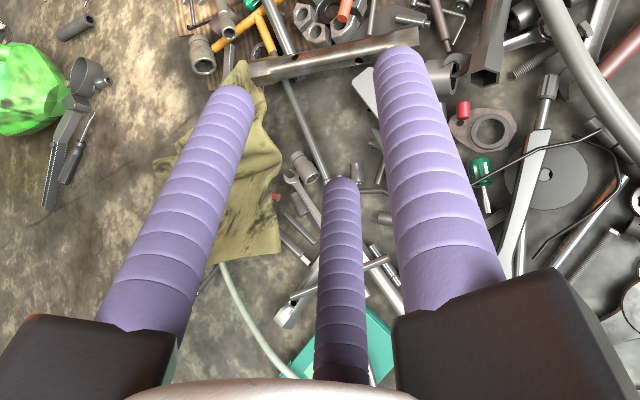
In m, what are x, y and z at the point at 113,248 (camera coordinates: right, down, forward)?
(-0.320, 0.075, 0.528)

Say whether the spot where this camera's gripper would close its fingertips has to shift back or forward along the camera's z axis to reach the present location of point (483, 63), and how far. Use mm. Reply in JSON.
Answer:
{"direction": "forward", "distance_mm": 121}

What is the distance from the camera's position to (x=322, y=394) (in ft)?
0.127

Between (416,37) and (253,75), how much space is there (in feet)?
0.552

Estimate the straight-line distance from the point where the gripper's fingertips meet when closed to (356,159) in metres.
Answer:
0.226

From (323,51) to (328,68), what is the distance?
0.055 feet

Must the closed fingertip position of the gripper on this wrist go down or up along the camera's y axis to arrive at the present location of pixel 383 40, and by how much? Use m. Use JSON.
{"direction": "up", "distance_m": 0.118}

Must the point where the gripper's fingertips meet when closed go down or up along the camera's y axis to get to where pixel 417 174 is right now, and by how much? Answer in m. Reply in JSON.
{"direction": "down", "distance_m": 0.027}

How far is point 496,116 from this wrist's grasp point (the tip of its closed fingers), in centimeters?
22.2

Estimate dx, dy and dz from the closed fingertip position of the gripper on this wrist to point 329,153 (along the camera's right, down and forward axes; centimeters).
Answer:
(0.9, -1.9, 23.7)

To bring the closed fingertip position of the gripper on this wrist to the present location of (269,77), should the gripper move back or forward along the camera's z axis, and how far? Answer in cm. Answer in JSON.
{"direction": "forward", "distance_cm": 22.5}

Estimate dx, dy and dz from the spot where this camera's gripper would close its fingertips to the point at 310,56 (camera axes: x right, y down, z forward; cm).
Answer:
(-1.1, -11.2, 20.6)

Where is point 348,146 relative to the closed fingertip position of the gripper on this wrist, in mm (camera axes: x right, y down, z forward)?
(29, -25, 227)

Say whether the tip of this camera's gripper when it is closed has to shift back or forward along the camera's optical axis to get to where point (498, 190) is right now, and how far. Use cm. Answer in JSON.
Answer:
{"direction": "forward", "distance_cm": 16.4}

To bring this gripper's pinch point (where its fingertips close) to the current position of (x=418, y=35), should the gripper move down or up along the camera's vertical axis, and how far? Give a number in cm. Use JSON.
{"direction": "up", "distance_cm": 11.7}

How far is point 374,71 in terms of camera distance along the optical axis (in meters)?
0.110

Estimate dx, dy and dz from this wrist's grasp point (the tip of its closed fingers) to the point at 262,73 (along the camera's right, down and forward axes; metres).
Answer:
(-0.062, -0.101, 0.223)

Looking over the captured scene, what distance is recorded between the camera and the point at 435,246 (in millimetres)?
56

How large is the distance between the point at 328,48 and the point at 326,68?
0.061ft

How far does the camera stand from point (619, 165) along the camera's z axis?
0.266 metres
